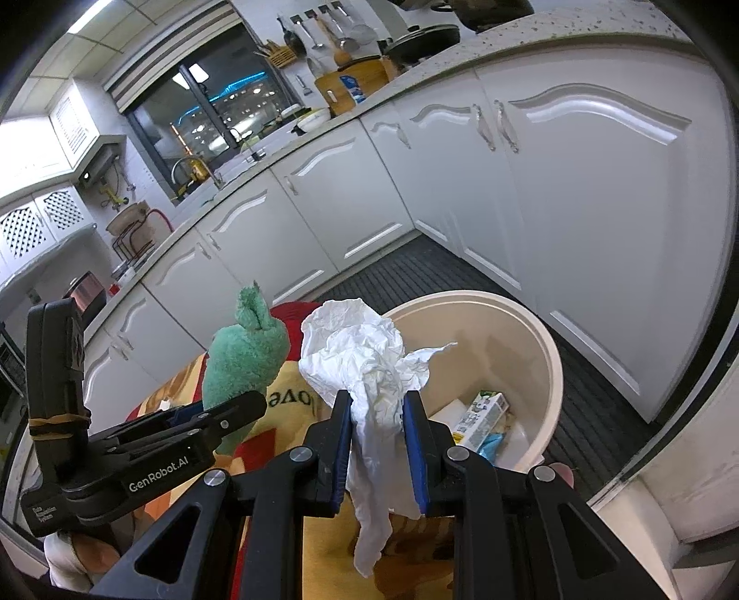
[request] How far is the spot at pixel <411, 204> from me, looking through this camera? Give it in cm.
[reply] 126 centimeters.
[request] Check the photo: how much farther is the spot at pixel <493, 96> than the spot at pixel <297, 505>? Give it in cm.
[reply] 29 centimeters.
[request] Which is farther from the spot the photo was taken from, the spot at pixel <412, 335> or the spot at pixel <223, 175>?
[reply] The spot at pixel <223, 175>.
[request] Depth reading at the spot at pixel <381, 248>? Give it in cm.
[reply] 145 centimeters.
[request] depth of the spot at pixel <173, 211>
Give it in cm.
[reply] 145 centimeters.
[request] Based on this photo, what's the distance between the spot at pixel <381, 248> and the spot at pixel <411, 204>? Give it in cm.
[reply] 29 centimeters.
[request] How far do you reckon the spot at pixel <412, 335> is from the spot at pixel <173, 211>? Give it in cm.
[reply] 190 centimeters.
